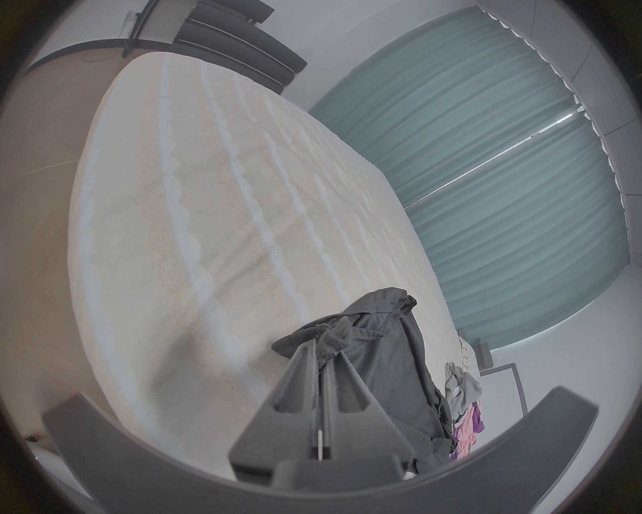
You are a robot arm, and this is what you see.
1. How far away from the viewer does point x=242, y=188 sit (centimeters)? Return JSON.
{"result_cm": 17.2}
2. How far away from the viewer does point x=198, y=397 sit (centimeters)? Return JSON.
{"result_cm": 7.7}
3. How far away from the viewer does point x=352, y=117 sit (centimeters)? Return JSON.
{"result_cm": 152.0}
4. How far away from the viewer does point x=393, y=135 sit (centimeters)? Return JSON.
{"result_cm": 135.6}
